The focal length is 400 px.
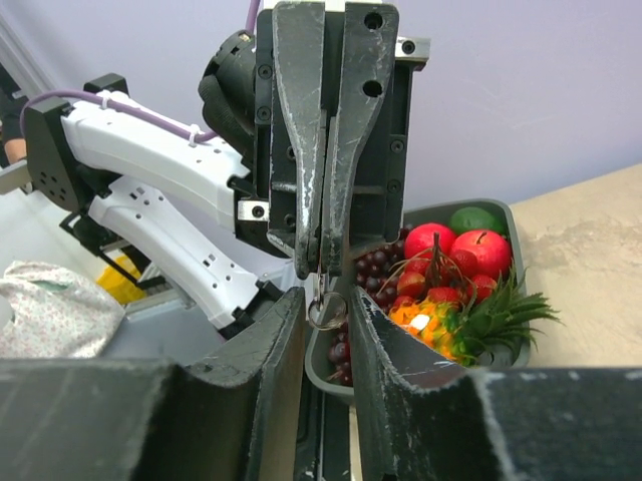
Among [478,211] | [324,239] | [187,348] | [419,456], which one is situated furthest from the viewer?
[187,348]

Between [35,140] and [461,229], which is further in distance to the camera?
[461,229]

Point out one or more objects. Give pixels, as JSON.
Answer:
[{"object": "small metal key ring", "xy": [327, 313]}]

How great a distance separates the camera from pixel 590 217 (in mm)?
576

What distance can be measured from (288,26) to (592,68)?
2.056 feet

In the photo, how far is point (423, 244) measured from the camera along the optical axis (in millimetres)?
556

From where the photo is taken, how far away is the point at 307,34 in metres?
0.151

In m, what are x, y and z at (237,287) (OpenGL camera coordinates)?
(-0.105, -0.046, -0.453)

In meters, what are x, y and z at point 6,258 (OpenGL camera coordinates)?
(-1.923, -0.068, -2.324)

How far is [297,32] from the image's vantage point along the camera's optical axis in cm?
15.1

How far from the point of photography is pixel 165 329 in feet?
2.574

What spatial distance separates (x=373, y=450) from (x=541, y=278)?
1.697 ft

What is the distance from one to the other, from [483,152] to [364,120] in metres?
0.589

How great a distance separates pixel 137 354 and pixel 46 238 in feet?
7.778

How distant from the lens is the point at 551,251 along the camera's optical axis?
0.554 meters

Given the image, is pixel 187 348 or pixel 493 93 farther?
pixel 187 348

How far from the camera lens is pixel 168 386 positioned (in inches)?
1.43

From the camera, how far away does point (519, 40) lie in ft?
1.868
